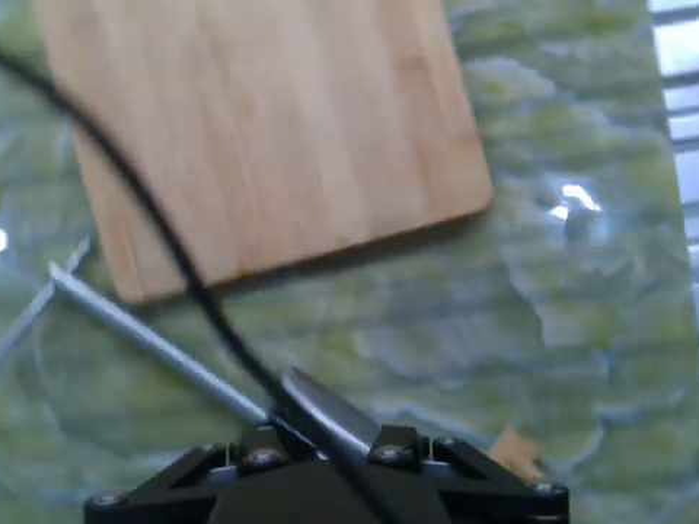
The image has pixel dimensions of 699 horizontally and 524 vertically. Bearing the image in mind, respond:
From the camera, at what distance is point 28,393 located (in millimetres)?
402

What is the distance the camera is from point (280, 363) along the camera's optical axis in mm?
402

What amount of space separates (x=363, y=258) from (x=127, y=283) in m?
0.140

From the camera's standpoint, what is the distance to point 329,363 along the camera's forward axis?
40.1 cm

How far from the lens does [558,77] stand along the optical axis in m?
0.401

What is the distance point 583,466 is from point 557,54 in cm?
24.9

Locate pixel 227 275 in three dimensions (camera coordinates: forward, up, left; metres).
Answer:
(0.384, -0.008, 0.071)

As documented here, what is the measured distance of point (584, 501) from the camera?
1.313 feet

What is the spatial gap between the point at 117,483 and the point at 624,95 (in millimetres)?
387

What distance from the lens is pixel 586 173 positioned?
0.401 metres

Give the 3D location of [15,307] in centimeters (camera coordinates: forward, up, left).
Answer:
(40.2, -2.8, 20.5)

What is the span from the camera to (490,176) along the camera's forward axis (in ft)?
1.316

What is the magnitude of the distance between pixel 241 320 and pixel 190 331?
0.104 ft

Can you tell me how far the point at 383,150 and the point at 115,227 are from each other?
163 millimetres

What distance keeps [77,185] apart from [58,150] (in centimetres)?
2.4

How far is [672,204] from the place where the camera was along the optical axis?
40.1 centimetres

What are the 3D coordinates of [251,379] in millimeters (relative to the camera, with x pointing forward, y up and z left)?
(401, -71, 60)

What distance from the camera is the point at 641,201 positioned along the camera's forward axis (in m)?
0.401
